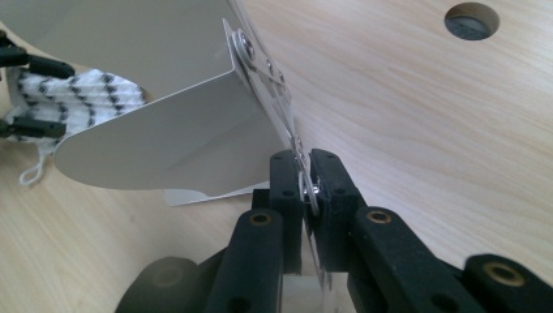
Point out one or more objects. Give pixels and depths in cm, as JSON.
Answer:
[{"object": "wooden table", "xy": [423, 131], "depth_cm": 25.6}, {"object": "white patterned cloth", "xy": [80, 95], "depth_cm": 29.0}]

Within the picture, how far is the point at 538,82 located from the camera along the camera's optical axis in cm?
25.3

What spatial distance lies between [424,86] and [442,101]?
21mm

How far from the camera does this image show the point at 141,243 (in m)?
0.263

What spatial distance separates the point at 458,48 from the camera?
27.7 cm

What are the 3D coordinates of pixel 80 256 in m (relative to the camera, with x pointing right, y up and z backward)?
(-0.187, -0.096, -0.269)

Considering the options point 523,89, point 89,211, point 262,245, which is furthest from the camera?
point 89,211

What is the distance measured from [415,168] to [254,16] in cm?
24.5

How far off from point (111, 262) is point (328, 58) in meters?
0.293

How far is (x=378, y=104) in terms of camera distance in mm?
271

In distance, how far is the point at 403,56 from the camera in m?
0.284

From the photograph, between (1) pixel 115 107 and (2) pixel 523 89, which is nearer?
(2) pixel 523 89

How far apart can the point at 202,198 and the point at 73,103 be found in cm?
18.4

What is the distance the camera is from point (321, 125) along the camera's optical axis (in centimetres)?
27.4

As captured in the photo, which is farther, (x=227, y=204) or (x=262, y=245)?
(x=227, y=204)

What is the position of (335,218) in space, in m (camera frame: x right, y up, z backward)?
(0.016, -0.017, -0.078)

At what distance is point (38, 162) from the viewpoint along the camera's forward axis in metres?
0.316

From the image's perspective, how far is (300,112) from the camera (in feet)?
0.924
